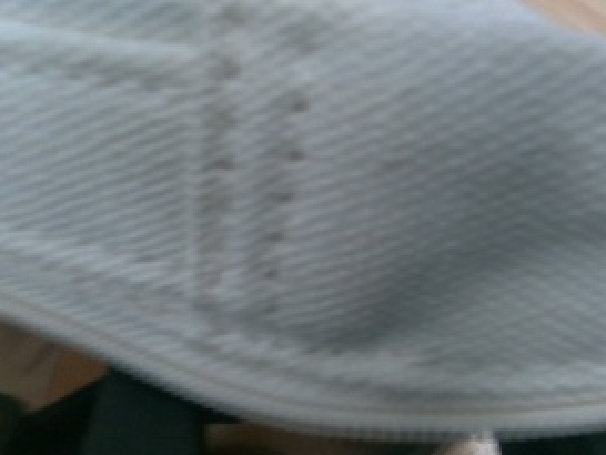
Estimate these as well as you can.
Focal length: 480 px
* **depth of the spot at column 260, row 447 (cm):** 9.3
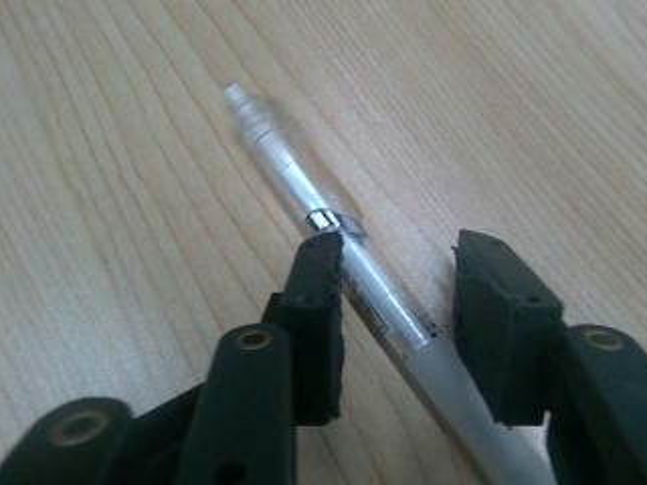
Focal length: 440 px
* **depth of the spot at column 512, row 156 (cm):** 12.1
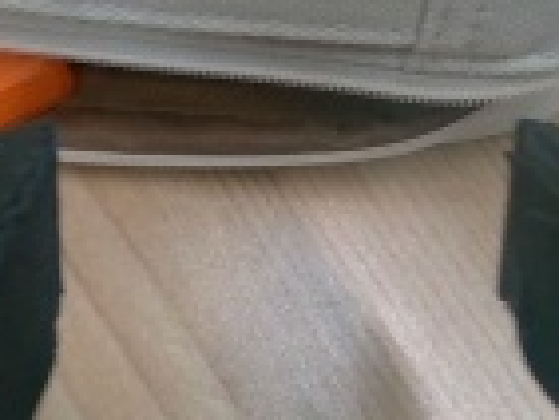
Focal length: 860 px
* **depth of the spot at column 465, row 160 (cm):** 15.8
